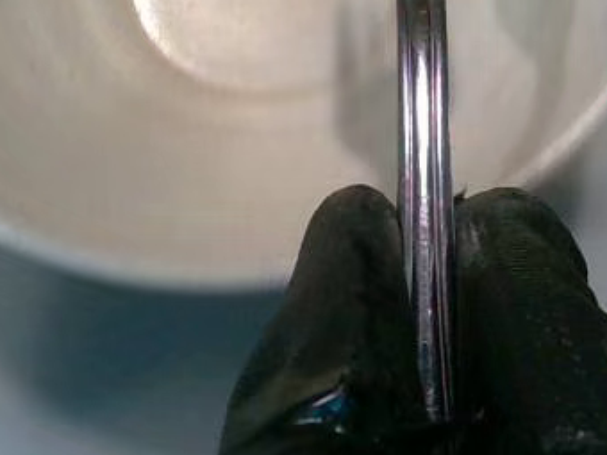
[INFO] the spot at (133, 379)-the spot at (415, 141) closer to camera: spot at (415, 141)
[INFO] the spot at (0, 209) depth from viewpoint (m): 0.116
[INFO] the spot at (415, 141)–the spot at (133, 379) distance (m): 0.093
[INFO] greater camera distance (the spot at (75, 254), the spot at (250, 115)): spot at (250, 115)
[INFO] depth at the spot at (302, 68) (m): 0.161
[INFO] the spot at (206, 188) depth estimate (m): 0.148
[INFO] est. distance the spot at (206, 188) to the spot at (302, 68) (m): 0.036
